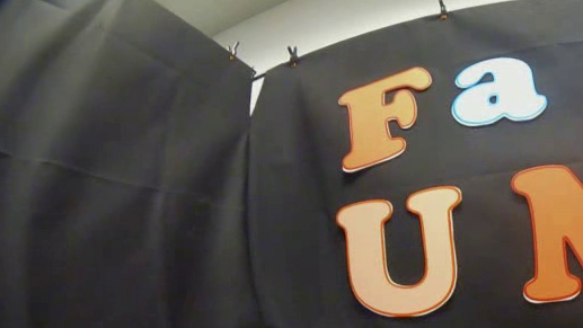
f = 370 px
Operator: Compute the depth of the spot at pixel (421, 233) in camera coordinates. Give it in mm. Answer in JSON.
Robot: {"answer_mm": 711}
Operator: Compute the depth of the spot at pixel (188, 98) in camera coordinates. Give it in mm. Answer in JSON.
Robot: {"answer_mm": 1018}
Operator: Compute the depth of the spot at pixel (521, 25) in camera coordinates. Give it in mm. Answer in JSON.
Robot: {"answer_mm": 752}
